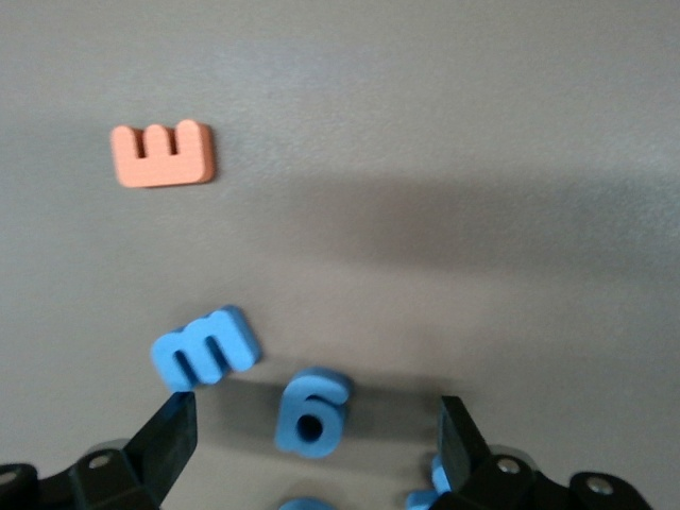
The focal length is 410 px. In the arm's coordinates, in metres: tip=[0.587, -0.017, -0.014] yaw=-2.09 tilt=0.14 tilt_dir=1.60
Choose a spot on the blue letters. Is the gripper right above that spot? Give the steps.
Blue letters: pixel (311, 410)
Going straight down, the gripper lands at: (317, 415)
Error right in the image ~ 0.001 m
Error up in the image ~ 0.010 m
Image right, in the arm's axes = (cos(yaw), sin(yaw)) = (cos(-2.09), sin(-2.09)) = (-0.496, -0.868)
Image up, in the arm's axes = (-sin(yaw), cos(yaw)) = (0.868, -0.496)
Move = error right * image right + error up * image up = 0.001 * (-0.496, -0.868) + 0.010 * (0.868, -0.496) = (0.008, -0.006) m
New position = tip + move = (0.587, -0.017) + (0.008, -0.006) = (0.595, -0.023) m
Length of the move = sqrt(0.008**2 + (-0.006)**2) = 0.010 m
Lined up (within 0.02 m)? 0.010 < 0.02, so yes
